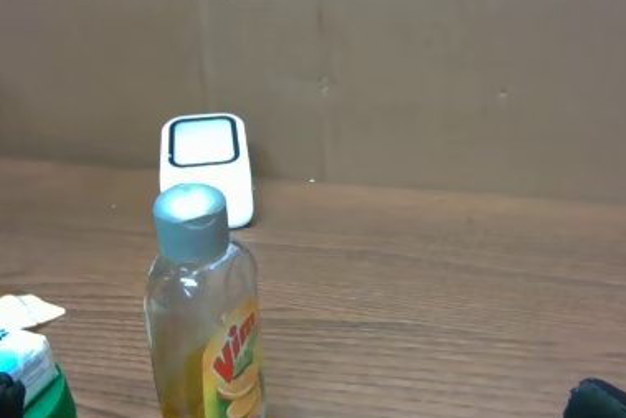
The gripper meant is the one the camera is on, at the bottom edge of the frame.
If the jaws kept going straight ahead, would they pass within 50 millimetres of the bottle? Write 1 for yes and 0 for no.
0
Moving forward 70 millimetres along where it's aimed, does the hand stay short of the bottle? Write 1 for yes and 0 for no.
1
